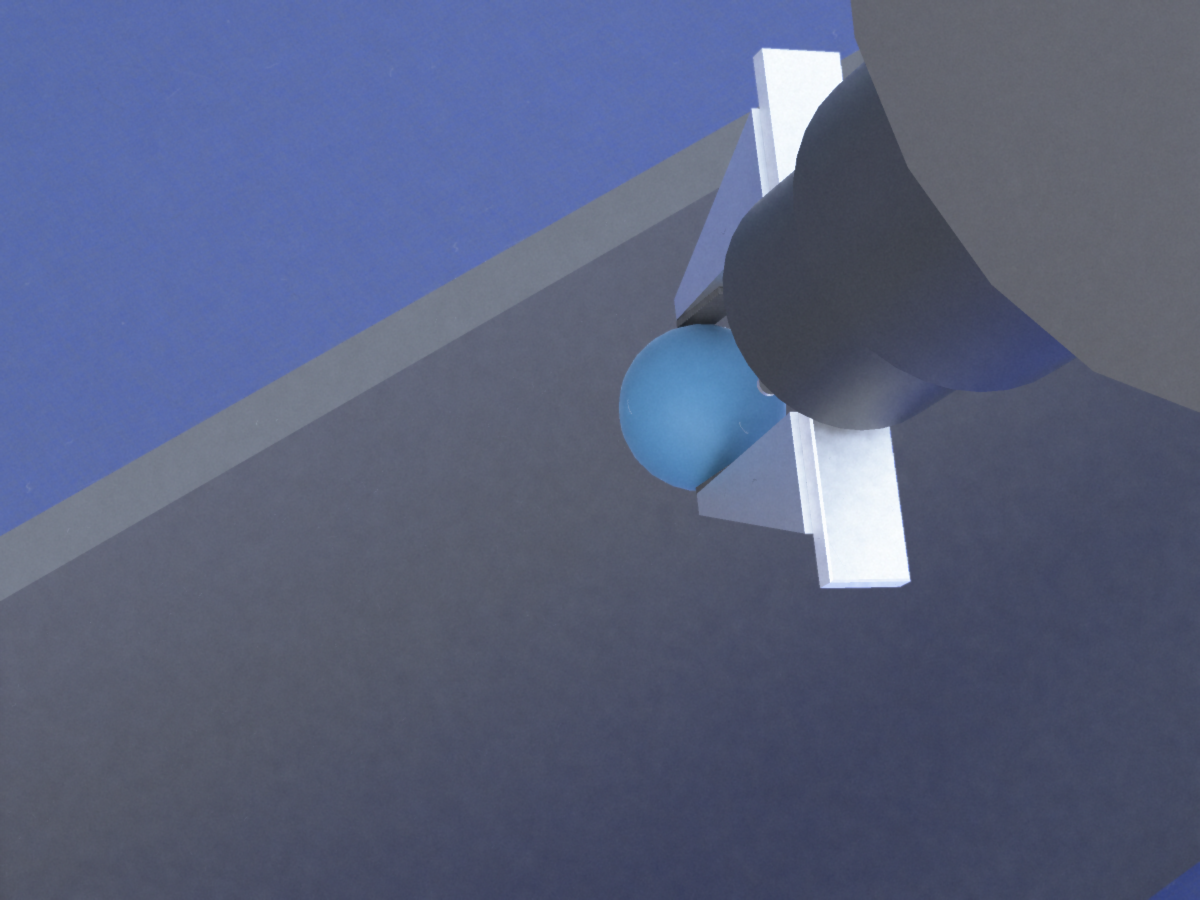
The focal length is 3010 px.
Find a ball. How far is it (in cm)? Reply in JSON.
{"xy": [693, 405], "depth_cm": 69.9}
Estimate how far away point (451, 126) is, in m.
2.075
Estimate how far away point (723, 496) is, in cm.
69.2
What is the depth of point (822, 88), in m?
0.668
